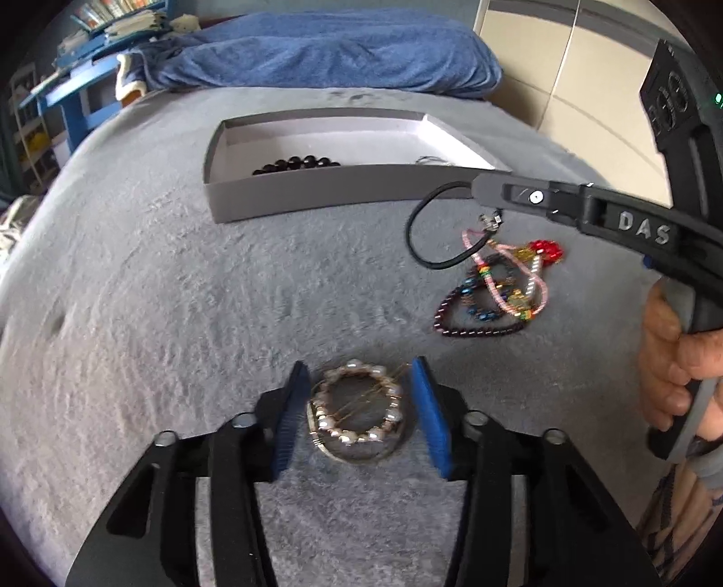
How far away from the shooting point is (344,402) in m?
0.121

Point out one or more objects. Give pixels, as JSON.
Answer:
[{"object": "pearl bracelet", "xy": [356, 407]}]

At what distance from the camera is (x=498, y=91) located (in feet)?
4.070

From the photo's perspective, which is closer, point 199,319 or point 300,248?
point 199,319

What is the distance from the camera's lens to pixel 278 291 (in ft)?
0.513

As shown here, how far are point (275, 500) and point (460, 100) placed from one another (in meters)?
1.108

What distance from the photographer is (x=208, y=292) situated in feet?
0.489

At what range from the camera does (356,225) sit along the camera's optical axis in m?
0.202

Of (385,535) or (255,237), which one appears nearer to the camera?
(385,535)

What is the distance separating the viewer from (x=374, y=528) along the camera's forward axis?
0.281 feet

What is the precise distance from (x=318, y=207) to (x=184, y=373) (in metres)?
0.154

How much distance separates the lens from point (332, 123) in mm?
316

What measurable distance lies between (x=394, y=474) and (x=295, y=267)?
0.128m

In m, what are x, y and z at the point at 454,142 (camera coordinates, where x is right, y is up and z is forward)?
(0.123, 0.209, 0.315)

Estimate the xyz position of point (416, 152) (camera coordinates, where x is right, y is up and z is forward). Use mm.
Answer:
(69, 184, 312)

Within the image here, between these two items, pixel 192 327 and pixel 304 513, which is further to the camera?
pixel 192 327

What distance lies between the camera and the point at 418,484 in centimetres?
10.0

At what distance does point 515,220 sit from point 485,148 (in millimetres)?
248
